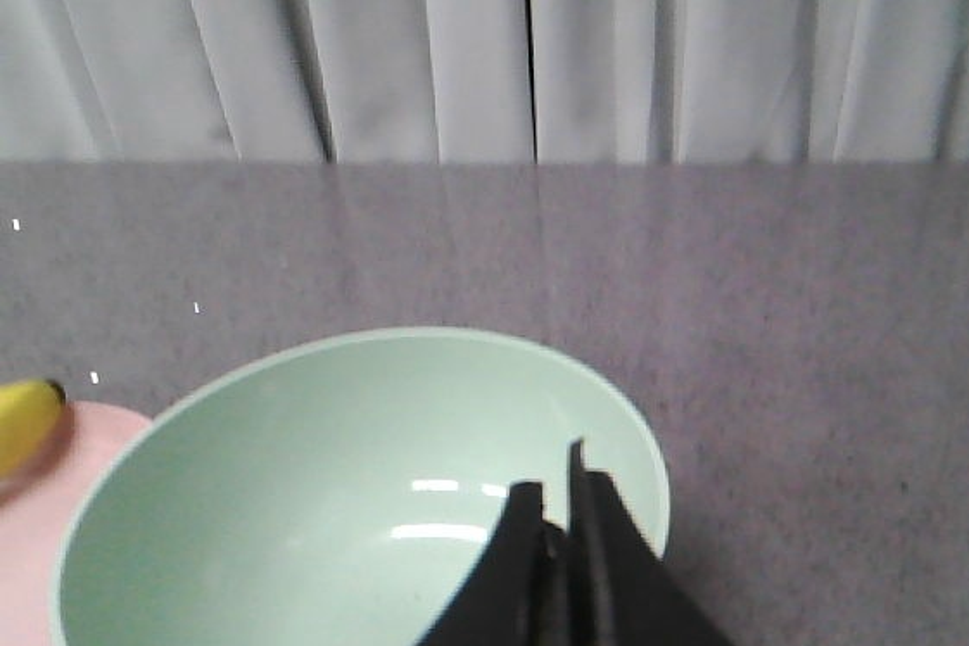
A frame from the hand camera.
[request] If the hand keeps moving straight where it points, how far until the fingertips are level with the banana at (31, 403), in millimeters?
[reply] 285 mm.
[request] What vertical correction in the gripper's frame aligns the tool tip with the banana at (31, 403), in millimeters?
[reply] Down: 123 mm.
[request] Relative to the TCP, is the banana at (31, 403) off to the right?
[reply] No.
